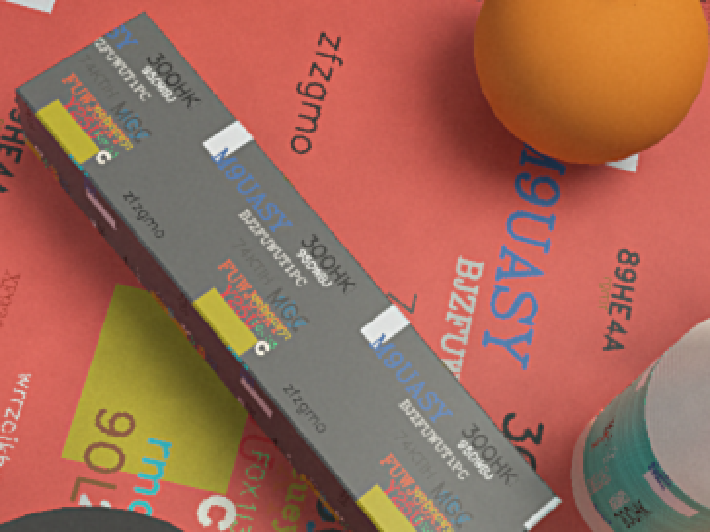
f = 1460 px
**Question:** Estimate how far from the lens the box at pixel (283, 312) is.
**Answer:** Roughly 420 millimeters

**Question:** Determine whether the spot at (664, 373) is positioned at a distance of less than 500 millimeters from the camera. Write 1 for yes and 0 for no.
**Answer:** 1

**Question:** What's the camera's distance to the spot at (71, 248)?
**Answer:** Roughly 459 millimeters

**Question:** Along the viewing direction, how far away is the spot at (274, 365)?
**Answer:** Roughly 414 millimeters

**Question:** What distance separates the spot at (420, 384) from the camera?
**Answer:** Roughly 417 millimeters

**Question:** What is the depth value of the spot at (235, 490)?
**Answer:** Roughly 440 millimeters

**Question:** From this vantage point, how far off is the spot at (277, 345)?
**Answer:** Roughly 416 millimeters

